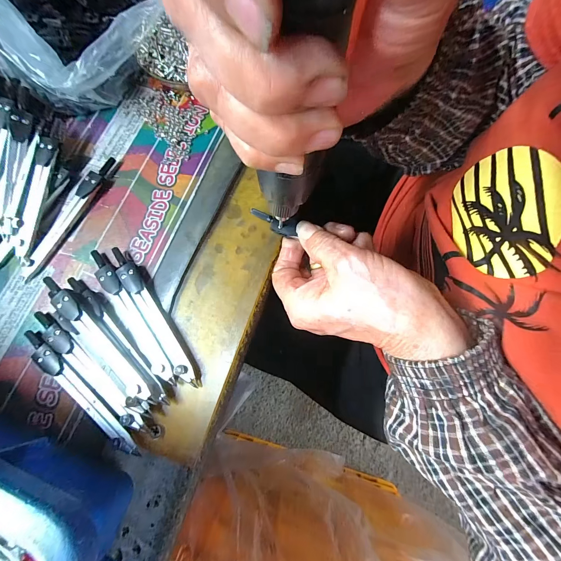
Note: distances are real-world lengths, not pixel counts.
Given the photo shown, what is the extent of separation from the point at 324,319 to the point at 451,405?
0.08 m

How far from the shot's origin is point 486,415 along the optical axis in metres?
0.14

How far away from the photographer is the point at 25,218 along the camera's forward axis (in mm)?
213

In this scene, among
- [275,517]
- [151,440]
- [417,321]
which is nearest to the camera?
[417,321]

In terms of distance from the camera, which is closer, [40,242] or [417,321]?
[417,321]

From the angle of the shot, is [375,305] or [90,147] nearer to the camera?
[375,305]

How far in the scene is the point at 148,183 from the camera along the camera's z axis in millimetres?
227

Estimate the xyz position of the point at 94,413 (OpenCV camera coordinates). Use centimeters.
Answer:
(-12.0, 8.6, 17.7)

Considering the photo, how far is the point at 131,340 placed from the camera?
0.624 feet

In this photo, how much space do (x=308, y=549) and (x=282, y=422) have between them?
1.350 feet

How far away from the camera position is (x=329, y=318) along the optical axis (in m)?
0.16

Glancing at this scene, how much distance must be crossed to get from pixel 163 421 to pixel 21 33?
29.6cm

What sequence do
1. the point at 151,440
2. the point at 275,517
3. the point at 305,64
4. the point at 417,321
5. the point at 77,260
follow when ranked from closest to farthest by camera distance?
the point at 305,64
the point at 417,321
the point at 151,440
the point at 77,260
the point at 275,517

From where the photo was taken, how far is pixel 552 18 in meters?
0.17

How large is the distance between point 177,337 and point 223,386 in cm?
4.6

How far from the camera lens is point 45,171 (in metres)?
0.22

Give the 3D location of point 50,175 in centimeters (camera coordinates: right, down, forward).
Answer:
(-18.3, -8.3, 22.0)

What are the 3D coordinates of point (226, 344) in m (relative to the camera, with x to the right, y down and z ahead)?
(-0.037, 0.044, 0.190)

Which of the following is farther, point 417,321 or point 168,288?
point 168,288

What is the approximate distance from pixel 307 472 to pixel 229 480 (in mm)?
143

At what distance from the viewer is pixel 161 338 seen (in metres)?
0.19

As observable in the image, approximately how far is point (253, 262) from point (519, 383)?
6.76 inches

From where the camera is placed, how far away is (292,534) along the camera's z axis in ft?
1.25
